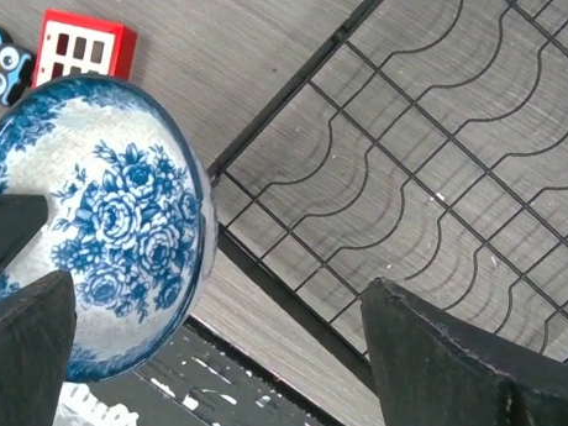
Input: What is the distance between the camera and pixel (15, 305)? No need to be exact.
Output: About 110 mm
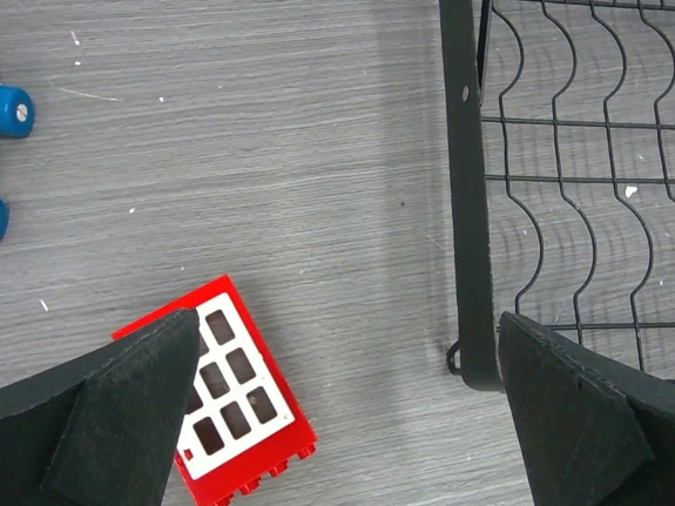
Input: What is the distance between the camera and pixel (614, 350)? No need to be exact.
Output: About 300 mm
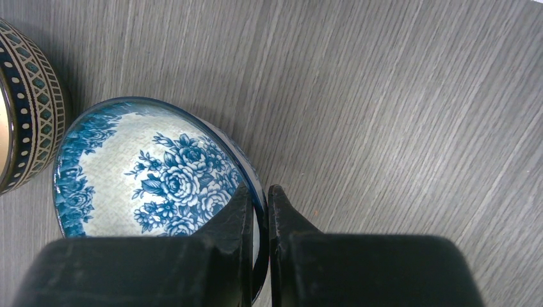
Input: What is the distance between the camera and pixel (431, 173)? No need to be exact.
Output: About 148 mm
